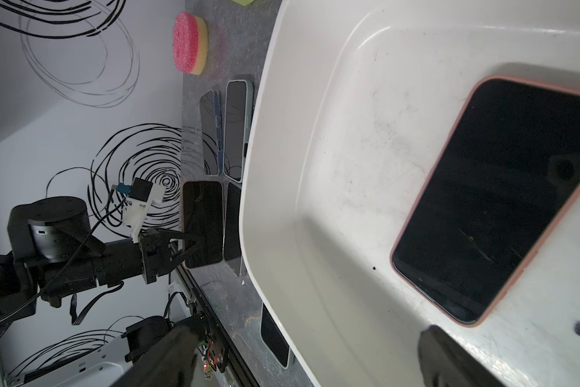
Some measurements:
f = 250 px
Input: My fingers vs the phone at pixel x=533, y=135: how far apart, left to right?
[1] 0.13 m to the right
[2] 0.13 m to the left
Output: 1
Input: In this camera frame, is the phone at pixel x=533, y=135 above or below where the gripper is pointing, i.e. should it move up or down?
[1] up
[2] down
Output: 1
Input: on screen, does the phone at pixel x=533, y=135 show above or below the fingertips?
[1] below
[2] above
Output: 2
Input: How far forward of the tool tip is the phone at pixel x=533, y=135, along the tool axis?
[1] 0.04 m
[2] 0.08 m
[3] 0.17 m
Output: 2
